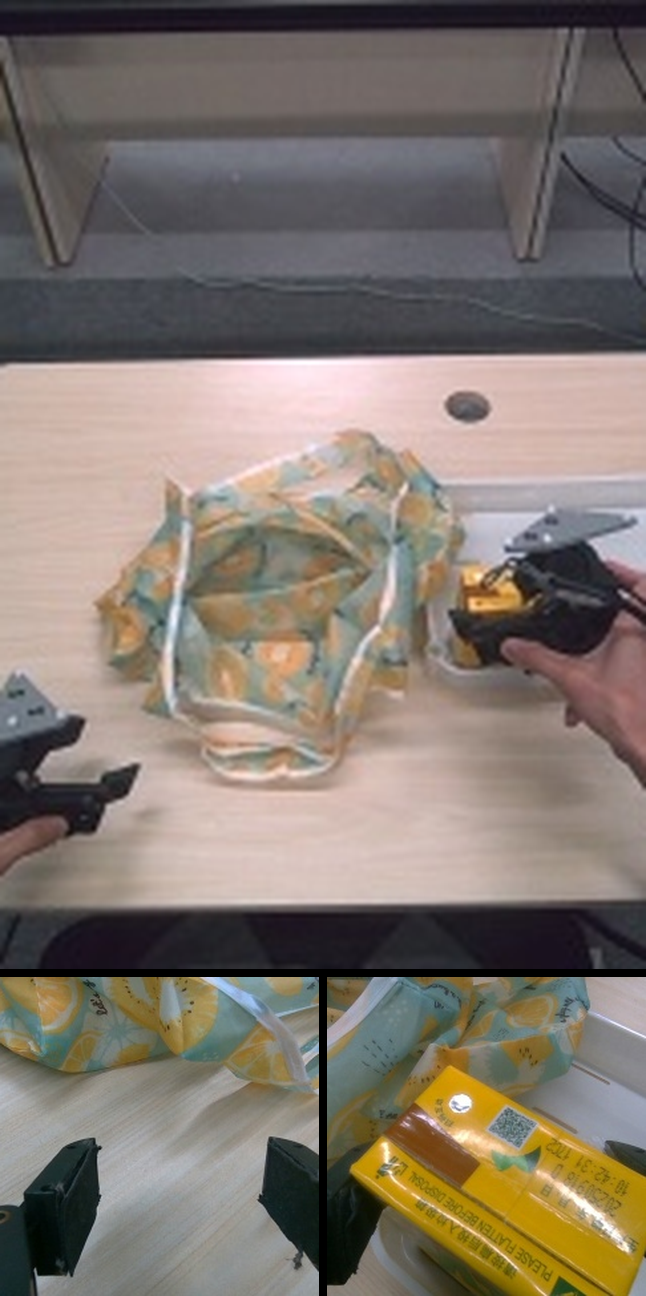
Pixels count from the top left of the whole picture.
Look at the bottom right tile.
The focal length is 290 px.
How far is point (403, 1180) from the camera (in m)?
0.068
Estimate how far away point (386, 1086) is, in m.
0.127
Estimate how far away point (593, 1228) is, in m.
0.063
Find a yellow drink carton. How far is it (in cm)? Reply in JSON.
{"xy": [510, 1177], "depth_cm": 6.8}
